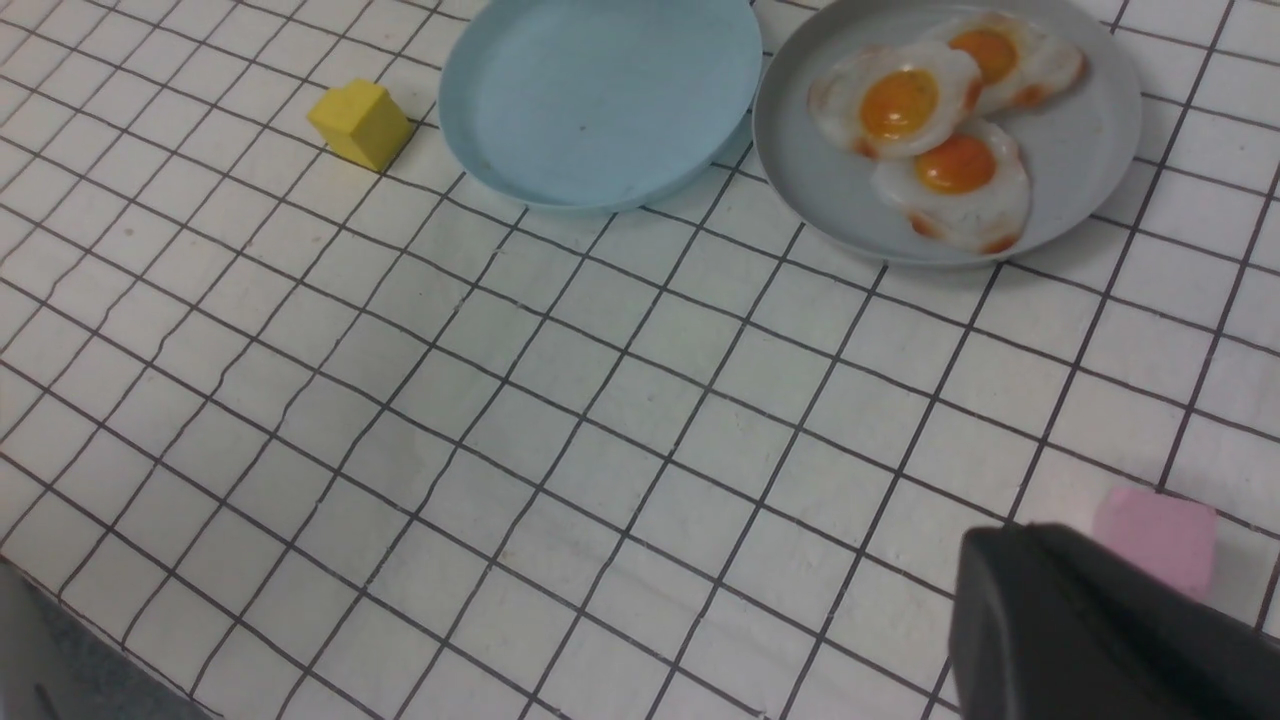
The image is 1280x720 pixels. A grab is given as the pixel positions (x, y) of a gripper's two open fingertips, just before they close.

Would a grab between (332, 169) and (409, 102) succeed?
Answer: Yes

